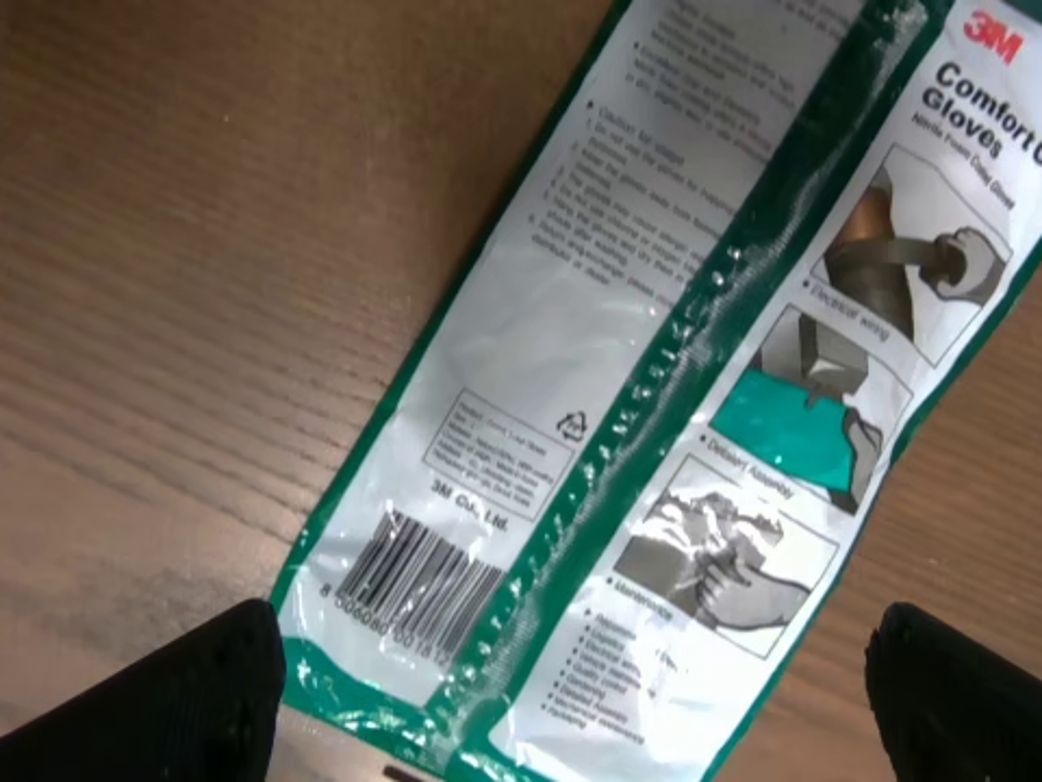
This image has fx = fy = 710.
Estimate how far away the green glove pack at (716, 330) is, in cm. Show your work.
Actual size ≈ 12.6 cm
Endpoints: (511, 195), (899, 450)
Size in pixels = √((899 − 511)² + (450 − 195)²) = 464 px
Depth = focal length × actual size / size in pixels = 710 × 12.6 / 464 = 19.3 cm
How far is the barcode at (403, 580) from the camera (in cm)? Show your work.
Actual size ≈ 3.6 cm
Endpoints: (360, 555), (474, 622)
Size in pixels = √((474 − 360)² + (622 − 555)²) = 132 px
Depth = focal length × actual size / size in pixels = 710 × 3.6 / 132 = 19.4 cm
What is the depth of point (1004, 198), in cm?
18.4
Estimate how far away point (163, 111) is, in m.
0.18
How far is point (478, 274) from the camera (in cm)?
18.3
